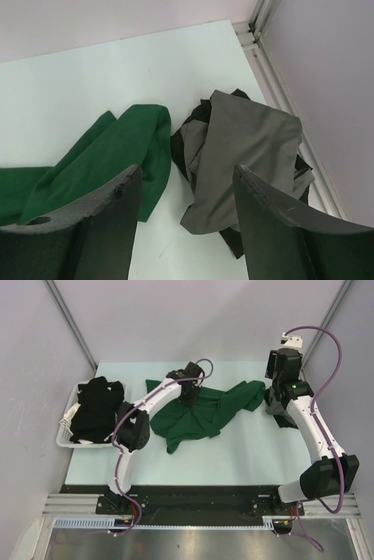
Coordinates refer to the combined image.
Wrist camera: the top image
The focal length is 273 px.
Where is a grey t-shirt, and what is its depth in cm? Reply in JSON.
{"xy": [245, 148], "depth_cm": 40.2}
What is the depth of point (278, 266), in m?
0.08
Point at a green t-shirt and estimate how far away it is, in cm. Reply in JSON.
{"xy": [127, 148], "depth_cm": 42.2}
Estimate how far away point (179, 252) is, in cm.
40.8
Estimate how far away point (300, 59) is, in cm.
51.4
